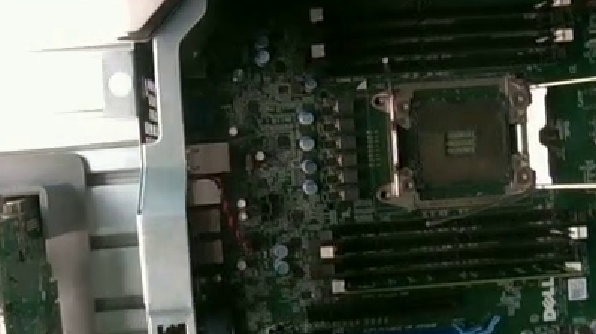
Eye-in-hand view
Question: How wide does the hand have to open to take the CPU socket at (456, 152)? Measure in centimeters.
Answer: 8.1 cm

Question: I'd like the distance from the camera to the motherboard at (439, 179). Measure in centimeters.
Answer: 35.1 cm

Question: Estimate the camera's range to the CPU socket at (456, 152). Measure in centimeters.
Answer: 35.1 cm

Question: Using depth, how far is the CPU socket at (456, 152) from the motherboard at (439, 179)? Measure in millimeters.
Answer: 19 mm

